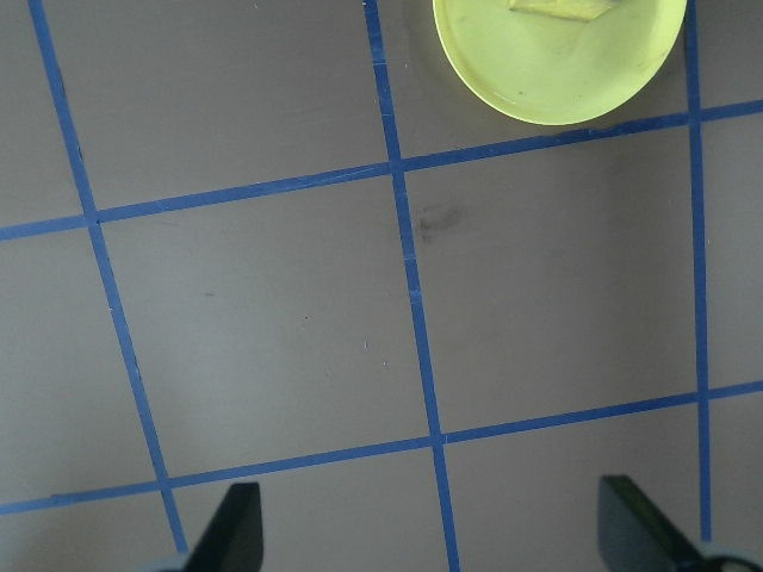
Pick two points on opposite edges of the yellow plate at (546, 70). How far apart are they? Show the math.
Physical span ≈ 15.6 cm
Edges: (451, 62), (662, 62)
Apparent span = 662 - 451 = 211 px
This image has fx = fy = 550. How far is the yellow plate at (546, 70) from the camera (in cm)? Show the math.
Distance from the camera = focal length × physical span / apparent span = 550 × 15.6 / 211 = 40.7 cm
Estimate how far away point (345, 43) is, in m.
0.410
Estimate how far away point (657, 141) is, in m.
0.434
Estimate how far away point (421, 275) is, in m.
0.453
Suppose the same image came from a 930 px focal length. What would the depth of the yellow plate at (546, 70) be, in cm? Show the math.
Distance from the camera = focal length × physical span / apparent span = 930 × 15.6 / 211 = 68.8 cm
